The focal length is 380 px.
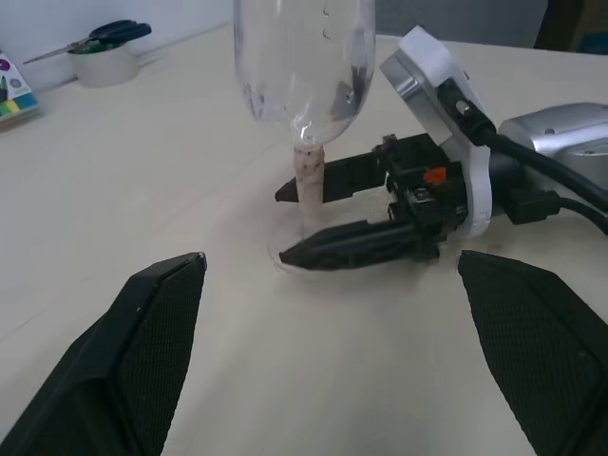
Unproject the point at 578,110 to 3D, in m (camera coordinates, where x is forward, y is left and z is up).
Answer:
(0.214, -0.156, 0.070)

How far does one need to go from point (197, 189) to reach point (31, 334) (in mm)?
160

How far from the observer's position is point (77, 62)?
54.3 cm

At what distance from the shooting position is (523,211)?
0.642 ft

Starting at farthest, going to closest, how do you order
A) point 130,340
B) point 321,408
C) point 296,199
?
point 296,199 → point 321,408 → point 130,340

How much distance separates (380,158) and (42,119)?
46.0 cm

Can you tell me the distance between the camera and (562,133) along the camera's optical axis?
0.205 metres

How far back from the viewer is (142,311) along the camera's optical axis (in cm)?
6.7

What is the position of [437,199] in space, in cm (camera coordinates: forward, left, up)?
(20.2, -7.0, 1.7)

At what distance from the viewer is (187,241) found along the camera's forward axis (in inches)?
11.01

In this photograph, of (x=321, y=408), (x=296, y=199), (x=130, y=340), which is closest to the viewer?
(x=130, y=340)

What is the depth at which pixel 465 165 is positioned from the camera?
0.191 m

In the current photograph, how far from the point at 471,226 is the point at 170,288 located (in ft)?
0.561

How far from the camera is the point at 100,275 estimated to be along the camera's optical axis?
259mm

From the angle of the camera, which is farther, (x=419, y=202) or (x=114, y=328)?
(x=419, y=202)

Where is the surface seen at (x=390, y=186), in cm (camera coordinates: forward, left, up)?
(23.0, -5.2, 2.8)

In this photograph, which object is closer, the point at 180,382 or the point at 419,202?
the point at 180,382

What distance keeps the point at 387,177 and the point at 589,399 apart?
0.622 feet

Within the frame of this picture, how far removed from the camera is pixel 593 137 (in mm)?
203

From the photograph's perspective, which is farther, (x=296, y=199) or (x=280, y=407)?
(x=296, y=199)

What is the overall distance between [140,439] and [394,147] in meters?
0.202

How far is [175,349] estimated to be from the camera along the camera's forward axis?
79 millimetres

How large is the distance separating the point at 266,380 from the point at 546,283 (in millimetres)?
153
